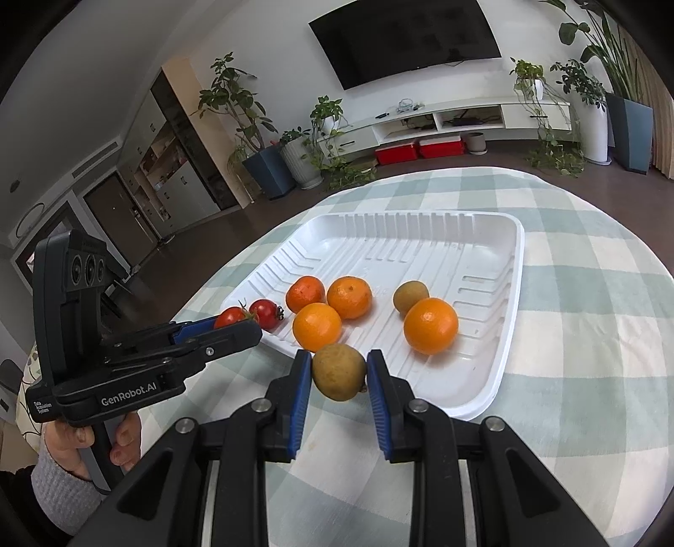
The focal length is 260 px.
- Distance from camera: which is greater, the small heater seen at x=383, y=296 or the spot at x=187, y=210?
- This photo doesn't show any small heater.
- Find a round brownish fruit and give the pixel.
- x=338, y=371
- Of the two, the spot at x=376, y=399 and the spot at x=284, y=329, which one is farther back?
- the spot at x=284, y=329
